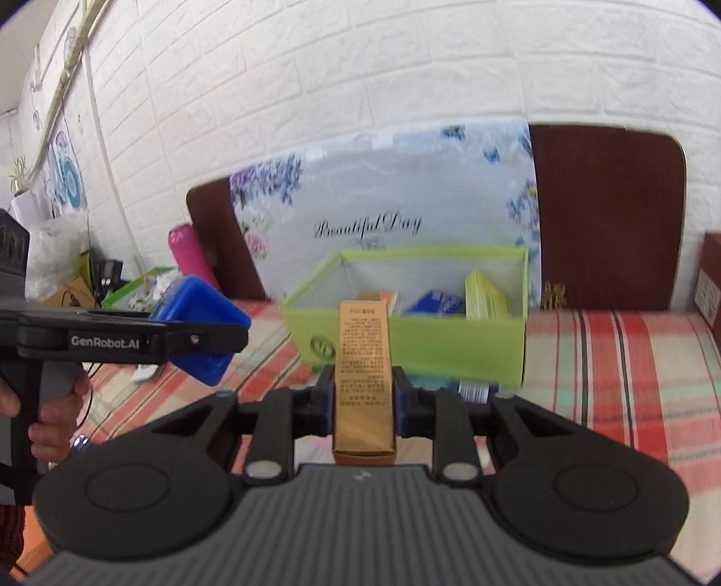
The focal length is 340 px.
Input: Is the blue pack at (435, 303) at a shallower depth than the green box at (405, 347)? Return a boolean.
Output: False
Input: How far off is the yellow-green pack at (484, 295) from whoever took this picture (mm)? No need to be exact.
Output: ~378 millimeters
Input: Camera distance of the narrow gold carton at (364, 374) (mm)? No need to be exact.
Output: ~127 millimeters
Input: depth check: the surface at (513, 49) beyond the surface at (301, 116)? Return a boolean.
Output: False
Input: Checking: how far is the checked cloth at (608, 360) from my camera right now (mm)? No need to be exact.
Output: ~291 millimeters
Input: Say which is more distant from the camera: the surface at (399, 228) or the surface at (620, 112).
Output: The surface at (399, 228)
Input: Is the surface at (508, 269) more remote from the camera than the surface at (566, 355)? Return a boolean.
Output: True
